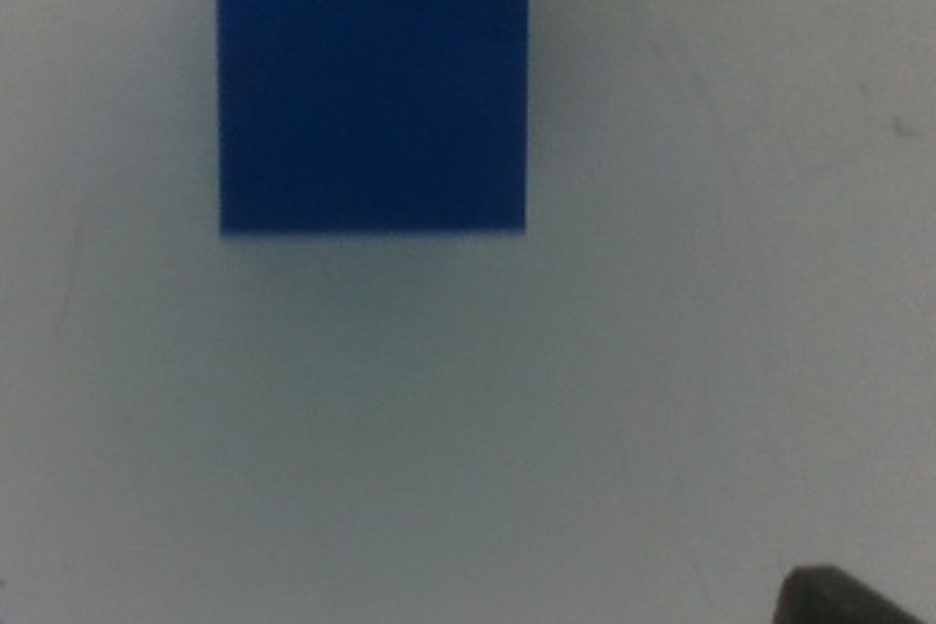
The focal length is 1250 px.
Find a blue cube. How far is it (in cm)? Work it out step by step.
Position in the image: (374, 70)
Endpoints: (219, 71), (525, 71)
Span in pixels = 525 - 219 = 306 px
Physical span ≈ 5.0 cm
Depth = focal length * physical span / span in pixels = 1250 * 5.0 / 306 = 20.4 cm
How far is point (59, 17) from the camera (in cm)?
24.2
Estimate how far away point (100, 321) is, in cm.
25.0
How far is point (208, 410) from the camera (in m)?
0.25
